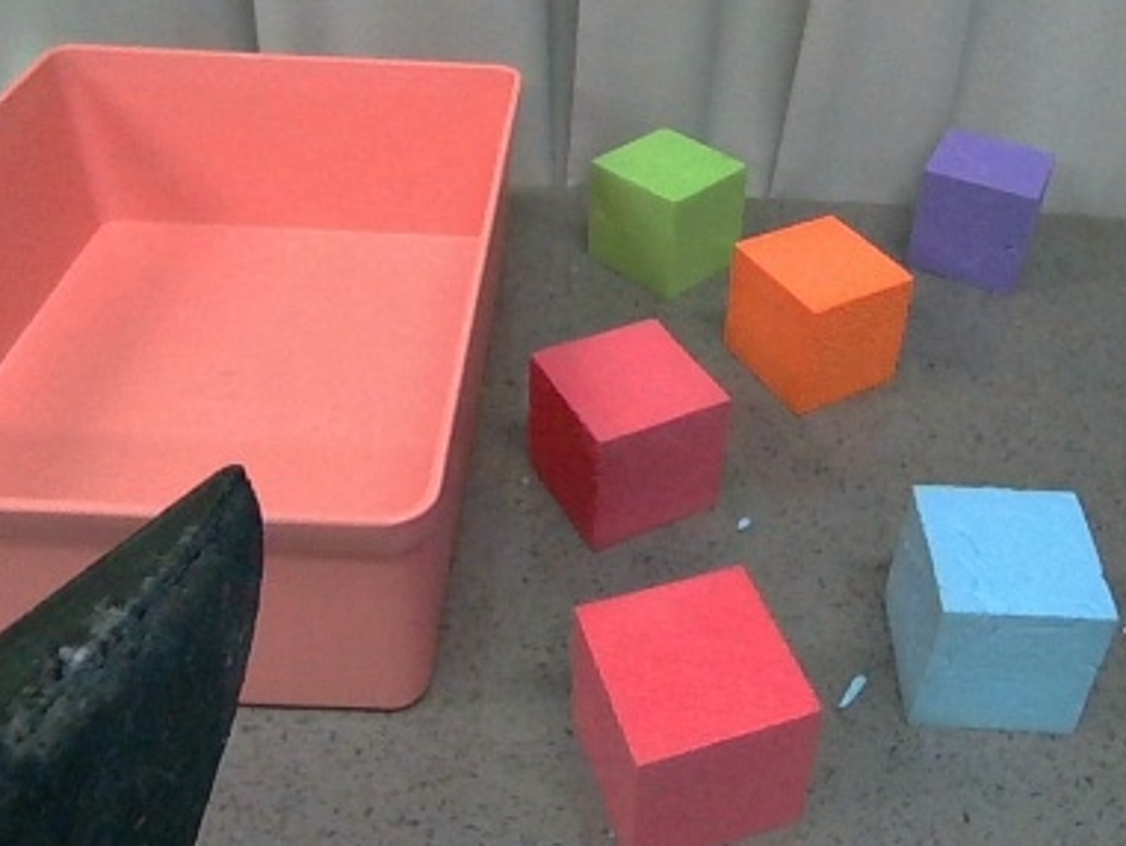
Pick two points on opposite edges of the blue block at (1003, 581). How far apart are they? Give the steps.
True span ≈ 8.4 cm
Edges: (997, 728), (1008, 489)
Span in the image = √((1008 - 997)² + (728 - 489)²) = 239 px
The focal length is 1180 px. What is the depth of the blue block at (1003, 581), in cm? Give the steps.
Distance from the camera = focal length × true span / span in the image = 1180 × 8.4 / 239 = 41.5 cm
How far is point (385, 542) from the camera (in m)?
0.351
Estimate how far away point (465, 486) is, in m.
0.480
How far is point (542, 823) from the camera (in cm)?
38.1
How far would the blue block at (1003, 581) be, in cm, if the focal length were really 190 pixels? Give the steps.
Distance from the camera = focal length × true span / span in the image = 190 × 8.4 / 239 = 6.7 cm
